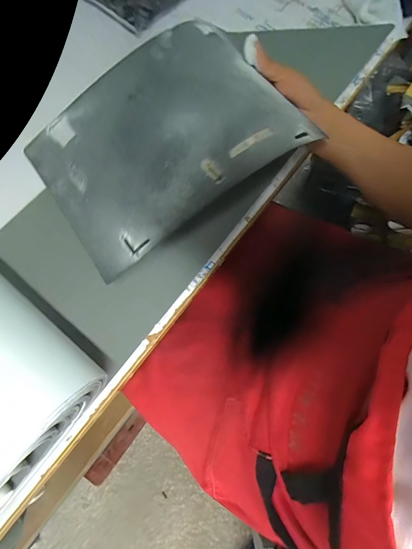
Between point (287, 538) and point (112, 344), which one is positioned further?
point (112, 344)

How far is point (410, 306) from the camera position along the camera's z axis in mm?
234

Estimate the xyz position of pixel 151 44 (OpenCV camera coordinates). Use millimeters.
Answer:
(-68, -286, 352)

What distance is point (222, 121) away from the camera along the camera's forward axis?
322 millimetres

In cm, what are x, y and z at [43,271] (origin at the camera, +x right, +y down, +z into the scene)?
(-25.7, -0.4, 44.8)

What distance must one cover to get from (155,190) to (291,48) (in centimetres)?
42.8

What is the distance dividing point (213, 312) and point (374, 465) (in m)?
0.37

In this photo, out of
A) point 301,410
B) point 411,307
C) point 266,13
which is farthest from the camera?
point 266,13

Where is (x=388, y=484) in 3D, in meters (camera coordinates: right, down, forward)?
(0.100, 0.115, 0.154)

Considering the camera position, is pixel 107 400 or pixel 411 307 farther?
pixel 107 400

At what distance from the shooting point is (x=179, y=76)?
339 mm

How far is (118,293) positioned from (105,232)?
0.15 meters

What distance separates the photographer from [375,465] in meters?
0.17

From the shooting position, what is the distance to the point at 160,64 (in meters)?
0.34

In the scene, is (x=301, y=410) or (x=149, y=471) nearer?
(x=301, y=410)

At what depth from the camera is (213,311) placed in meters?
0.53

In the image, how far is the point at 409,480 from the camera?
172 millimetres

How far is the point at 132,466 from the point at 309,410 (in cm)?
95.7

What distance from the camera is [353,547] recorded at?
175 millimetres

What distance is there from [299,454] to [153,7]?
75.2cm

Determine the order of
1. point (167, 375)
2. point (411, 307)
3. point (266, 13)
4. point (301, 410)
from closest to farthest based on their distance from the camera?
point (411, 307)
point (301, 410)
point (167, 375)
point (266, 13)

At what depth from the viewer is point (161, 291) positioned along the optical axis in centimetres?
46.5

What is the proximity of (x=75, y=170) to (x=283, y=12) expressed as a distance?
1.709ft
